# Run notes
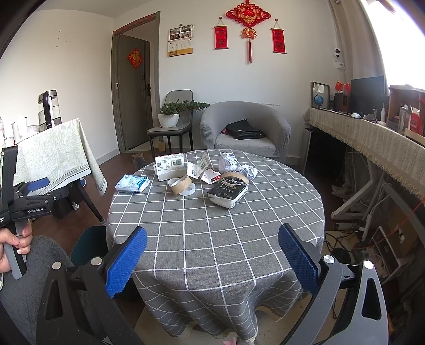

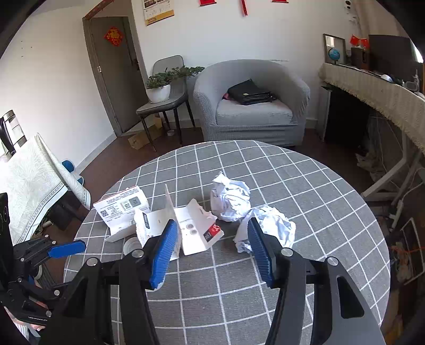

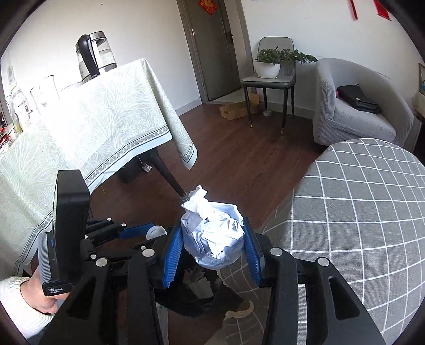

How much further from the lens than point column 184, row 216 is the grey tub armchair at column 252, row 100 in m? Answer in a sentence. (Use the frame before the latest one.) The grey tub armchair at column 252, row 100 is 0.77 m farther back.
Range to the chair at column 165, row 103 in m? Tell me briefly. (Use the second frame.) 1.15 m, roughly.
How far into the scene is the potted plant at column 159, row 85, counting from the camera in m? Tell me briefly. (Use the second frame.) Around 1.06 m.
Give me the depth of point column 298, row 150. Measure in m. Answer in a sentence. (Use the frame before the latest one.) Point column 298, row 150 sits about 1.14 m away.
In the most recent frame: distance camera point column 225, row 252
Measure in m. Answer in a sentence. It's roughly 0.09 m from the lens.
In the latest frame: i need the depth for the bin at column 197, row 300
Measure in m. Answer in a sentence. It's about 0.48 m away.
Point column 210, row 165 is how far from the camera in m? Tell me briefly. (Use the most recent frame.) 1.08 m.
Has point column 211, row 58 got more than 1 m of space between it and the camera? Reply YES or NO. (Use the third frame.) YES
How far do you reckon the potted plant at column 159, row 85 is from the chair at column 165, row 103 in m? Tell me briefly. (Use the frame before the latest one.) About 0.16 m, straight-line.
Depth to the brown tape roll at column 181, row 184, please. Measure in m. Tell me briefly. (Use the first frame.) Estimated at 0.33 m.
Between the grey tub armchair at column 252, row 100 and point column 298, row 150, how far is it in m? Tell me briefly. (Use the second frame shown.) Looks like 0.52 m.
